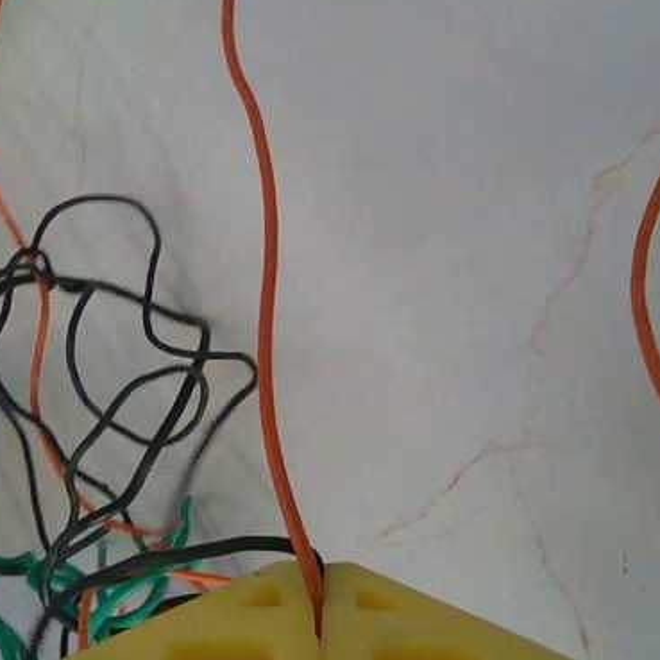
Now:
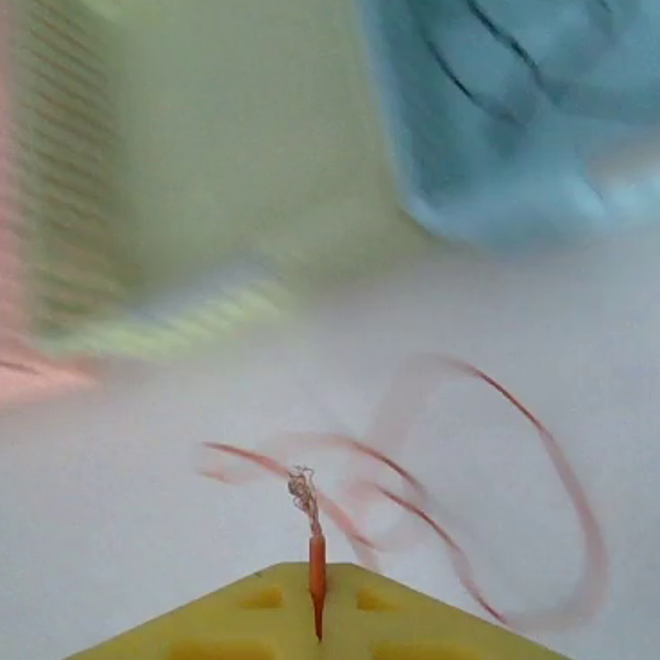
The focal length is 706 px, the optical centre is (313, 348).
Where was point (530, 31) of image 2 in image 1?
out of view
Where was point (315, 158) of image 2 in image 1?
out of view
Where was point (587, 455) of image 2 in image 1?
out of view
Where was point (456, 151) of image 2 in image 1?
out of view
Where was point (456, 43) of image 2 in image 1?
out of view
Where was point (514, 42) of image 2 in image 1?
out of view
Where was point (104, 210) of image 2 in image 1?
out of view
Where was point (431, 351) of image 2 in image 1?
out of view
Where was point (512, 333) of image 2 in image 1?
out of view
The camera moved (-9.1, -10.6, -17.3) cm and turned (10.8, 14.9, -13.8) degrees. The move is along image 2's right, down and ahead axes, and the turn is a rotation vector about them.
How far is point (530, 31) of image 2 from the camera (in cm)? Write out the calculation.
In image 1: out of view, so can't triangulate
Depth ≈ 34.4 cm
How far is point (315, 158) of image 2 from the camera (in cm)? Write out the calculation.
In image 1: out of view, so can't triangulate
Depth ≈ 39.2 cm
